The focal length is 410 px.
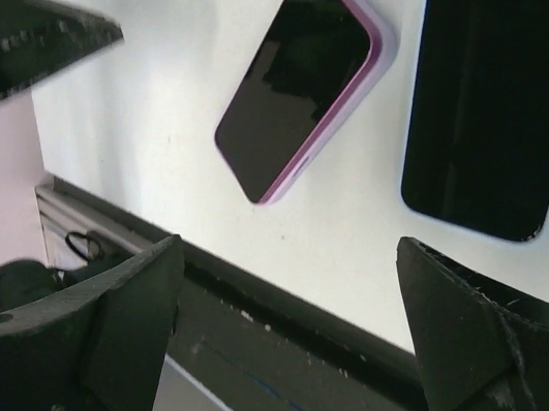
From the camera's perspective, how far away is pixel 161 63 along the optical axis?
0.358 m

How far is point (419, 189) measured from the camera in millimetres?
205

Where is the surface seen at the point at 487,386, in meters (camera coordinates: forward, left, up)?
(0.081, -0.044, -0.038)

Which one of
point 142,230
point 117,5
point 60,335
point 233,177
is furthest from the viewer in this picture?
point 142,230

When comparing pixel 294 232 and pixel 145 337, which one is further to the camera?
pixel 294 232

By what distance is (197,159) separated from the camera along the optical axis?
354 millimetres

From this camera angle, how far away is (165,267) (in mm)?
134

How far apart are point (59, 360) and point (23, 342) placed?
11 mm

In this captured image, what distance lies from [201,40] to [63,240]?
47.7 cm

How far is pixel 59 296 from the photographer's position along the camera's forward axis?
9.6 centimetres

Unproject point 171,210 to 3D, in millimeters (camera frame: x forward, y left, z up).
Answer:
(406, 102, -5)

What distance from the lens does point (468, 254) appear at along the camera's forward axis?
204 millimetres

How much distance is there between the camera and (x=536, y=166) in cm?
16.4

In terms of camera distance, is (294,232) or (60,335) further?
(294,232)

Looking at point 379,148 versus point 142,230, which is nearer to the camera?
point 379,148

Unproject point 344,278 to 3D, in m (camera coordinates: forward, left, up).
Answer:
(0.268, -0.047, -0.049)

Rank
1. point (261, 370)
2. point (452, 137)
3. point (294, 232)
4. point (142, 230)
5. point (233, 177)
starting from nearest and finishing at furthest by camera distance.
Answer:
point (452, 137)
point (294, 232)
point (233, 177)
point (261, 370)
point (142, 230)

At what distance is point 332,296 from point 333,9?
18.1cm

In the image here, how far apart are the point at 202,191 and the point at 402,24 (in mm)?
221

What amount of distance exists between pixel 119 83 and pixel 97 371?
387 mm

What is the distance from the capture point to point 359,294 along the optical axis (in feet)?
0.861

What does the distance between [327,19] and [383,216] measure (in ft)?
0.378

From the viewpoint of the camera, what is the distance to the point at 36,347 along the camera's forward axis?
0.068 meters
